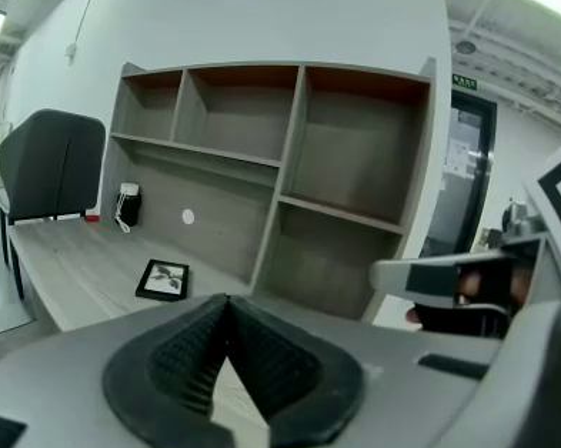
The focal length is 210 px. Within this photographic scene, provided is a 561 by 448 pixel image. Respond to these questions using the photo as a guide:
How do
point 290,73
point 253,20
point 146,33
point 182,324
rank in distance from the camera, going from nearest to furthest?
point 182,324, point 290,73, point 253,20, point 146,33

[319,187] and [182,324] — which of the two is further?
[319,187]

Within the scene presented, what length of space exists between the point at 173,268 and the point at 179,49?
76.4 cm

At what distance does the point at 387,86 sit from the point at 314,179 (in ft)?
0.869

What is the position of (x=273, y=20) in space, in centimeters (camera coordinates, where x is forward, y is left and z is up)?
(47.5, -1.5, 58.5)

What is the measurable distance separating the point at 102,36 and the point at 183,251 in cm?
131.3

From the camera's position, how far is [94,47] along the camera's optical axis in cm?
68.3

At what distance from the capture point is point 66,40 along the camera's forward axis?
751 mm

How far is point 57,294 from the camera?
11.20 inches

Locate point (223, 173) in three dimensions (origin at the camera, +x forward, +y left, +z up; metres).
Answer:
(0.584, 0.158, 0.143)

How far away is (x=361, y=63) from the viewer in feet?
1.492

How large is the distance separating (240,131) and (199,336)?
1.879ft

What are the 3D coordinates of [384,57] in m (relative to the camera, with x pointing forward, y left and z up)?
(0.438, -0.281, 0.389)

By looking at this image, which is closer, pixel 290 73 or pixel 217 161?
pixel 290 73

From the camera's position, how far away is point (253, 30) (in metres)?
0.495

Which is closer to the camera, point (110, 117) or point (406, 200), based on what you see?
point (406, 200)

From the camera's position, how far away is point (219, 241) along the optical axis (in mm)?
642

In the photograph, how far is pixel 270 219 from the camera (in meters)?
0.446

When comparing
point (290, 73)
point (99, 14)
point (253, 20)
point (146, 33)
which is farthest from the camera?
point (99, 14)

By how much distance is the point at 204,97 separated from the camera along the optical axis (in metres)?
0.539

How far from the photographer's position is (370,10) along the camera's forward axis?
0.411m

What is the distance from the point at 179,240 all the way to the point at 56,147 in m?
0.554

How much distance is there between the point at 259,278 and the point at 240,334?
41.2cm
